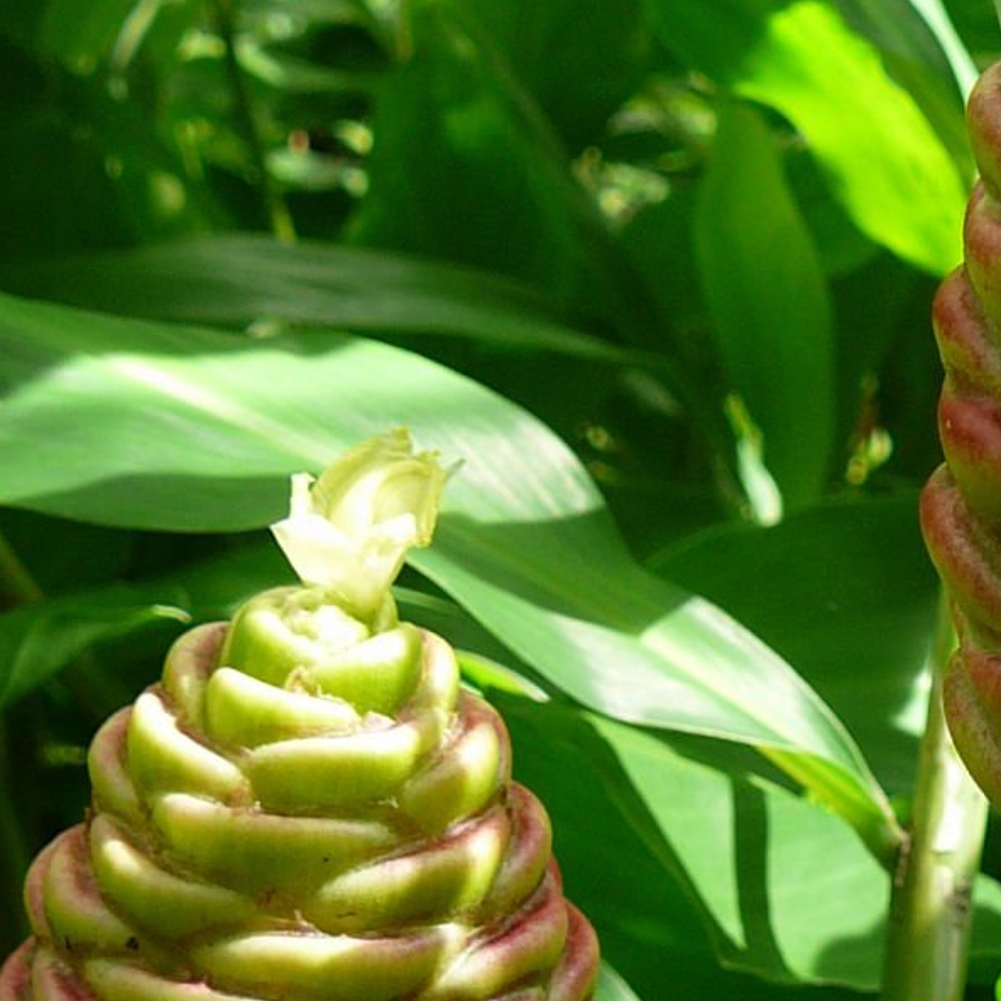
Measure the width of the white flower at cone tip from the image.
0.015 metres
